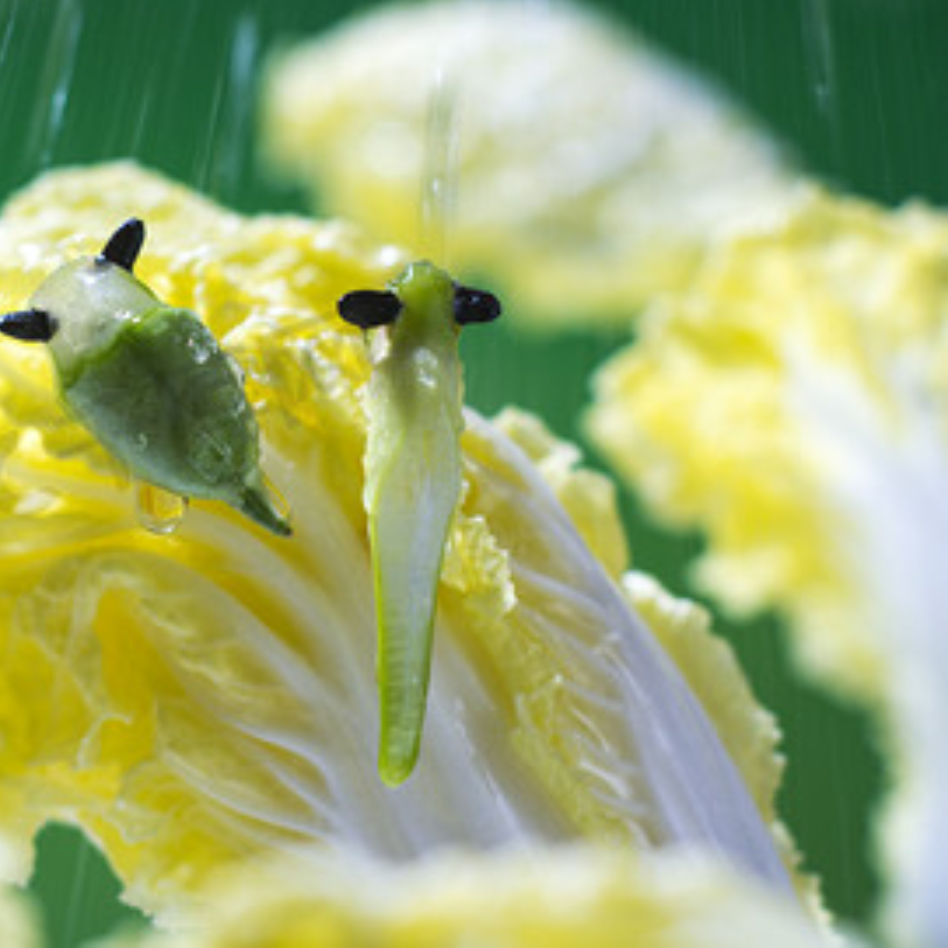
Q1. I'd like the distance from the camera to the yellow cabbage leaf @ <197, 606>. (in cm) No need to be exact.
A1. Roughly 13 cm.

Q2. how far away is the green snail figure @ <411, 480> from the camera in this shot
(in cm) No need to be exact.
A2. About 13 cm.

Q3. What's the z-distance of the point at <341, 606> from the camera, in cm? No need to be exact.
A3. 14 cm or so.

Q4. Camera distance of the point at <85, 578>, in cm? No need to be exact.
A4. The camera is 13 cm from the point at <85, 578>.

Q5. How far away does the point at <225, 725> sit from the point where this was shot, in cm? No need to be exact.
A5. I'd estimate 13 cm.

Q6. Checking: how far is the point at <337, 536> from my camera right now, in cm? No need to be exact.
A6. Looks like 14 cm.

